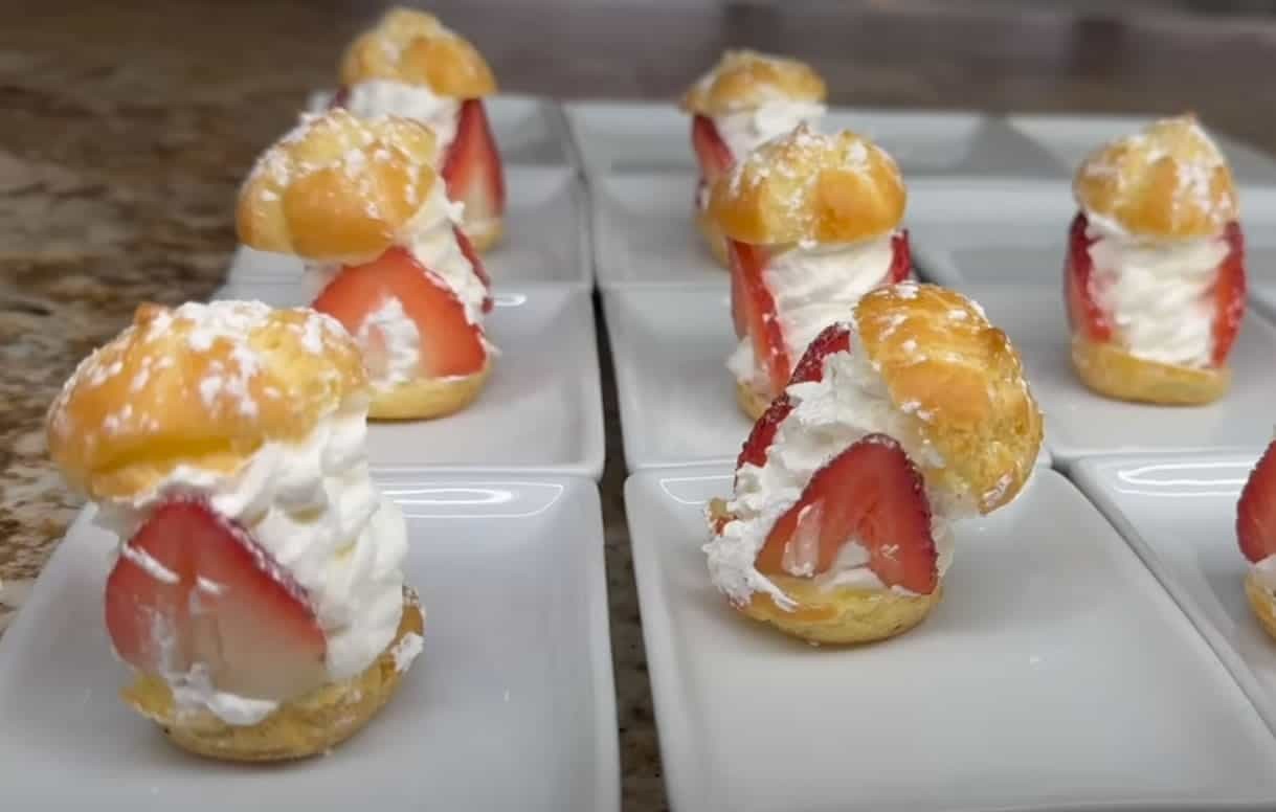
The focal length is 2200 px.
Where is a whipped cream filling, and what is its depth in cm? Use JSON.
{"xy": [304, 542], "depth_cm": 38.0}
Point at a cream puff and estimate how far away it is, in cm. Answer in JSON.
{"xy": [243, 527], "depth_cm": 37.3}
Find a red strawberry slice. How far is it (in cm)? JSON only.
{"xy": [210, 607], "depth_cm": 37.3}
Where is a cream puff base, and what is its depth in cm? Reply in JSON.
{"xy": [292, 717], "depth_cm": 38.3}
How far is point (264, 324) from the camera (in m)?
0.380
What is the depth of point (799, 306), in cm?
52.9
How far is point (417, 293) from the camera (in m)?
0.518
